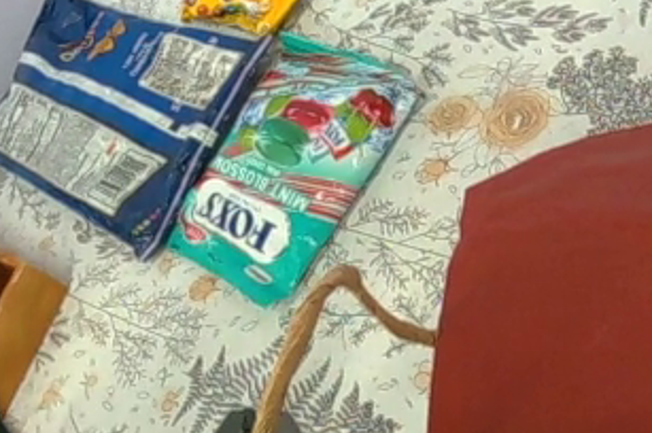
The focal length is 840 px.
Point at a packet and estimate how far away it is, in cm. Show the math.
Pixel: (321, 124)
Edge pixels: (226, 279), (358, 53)
Size in the image = √((358 - 226)² + (279 - 53)²) = 262 px
Physical size ≈ 17.4 cm
Depth = focal length × physical size / size in the image = 840 × 17.4 / 262 = 55.8 cm
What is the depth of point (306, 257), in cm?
51.1
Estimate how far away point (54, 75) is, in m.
0.726
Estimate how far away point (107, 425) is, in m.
0.570
